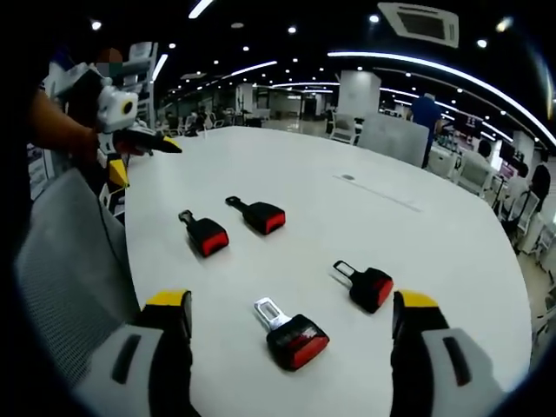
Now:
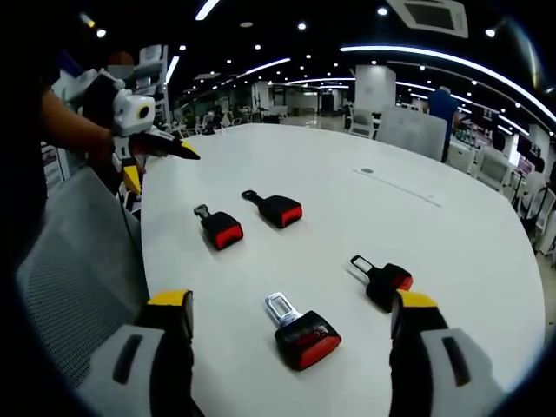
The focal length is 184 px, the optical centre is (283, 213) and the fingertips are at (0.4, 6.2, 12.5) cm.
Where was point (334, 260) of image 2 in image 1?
[317, 265]
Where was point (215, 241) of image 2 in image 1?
[202, 248]
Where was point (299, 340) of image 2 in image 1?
[290, 343]
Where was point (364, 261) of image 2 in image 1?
[346, 266]
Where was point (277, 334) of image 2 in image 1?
[269, 338]
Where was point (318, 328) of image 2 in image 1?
[307, 331]
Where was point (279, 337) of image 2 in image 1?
[271, 340]
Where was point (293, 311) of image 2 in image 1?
[281, 315]
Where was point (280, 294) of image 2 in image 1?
[268, 300]
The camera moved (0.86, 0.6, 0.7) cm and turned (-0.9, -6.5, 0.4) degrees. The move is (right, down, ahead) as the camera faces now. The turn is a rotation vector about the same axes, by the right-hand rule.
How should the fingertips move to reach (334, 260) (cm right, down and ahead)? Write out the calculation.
Match in image 1: (317, 265)
Lens distortion: small
With the camera's turn undone = (317, 265) rotated by (0.9, 6.5, -0.4) degrees = (339, 263)
Shift in x = 339 - 334 = 5 px, too small to triangulate
Depth by eye ≈ 23.7 cm
Right of the camera ≈ 6.8 cm
Down from the camera ≈ 6.4 cm
From the fingertips = (right, down, depth) - fingertips = (6.8, 6.4, 23.7) - (0.4, 6.2, 12.5) = (6.4, 0.2, 11.2) cm
If I closed now, would that point be between the fingertips? no
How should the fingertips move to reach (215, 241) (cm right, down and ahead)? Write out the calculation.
Match in image 1: (202, 248)
Lens distortion: too large to triangulate
Depth by eye ≈ 24.6 cm
Right of the camera ≈ -9.7 cm
Down from the camera ≈ 4.1 cm
From the fingertips = (right, down, depth) - fingertips = (-9.7, 4.1, 24.6) - (0.4, 6.2, 12.5) = (-10.1, -2.1, 12.1) cm
If I closed now, would that point be between the fingertips? no
